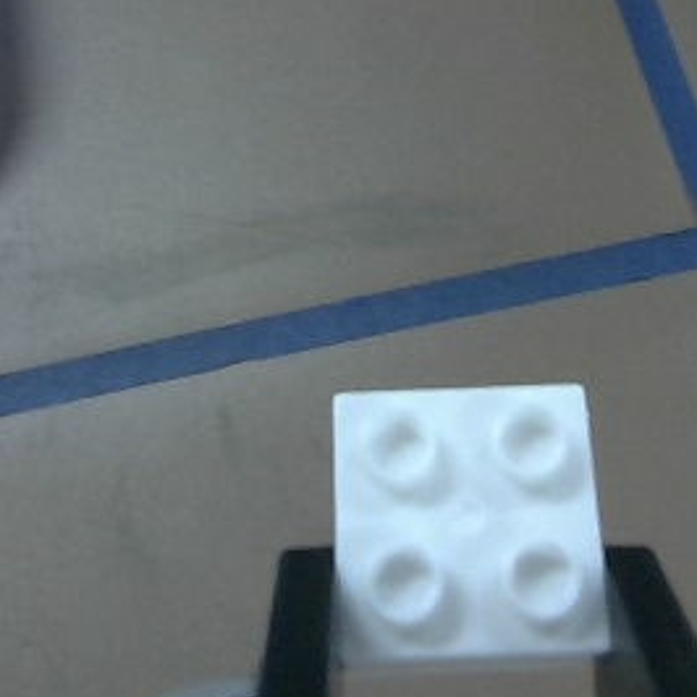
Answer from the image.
1. What does the white block at (467,507) measure across? (in millimeters) Just the number.
31
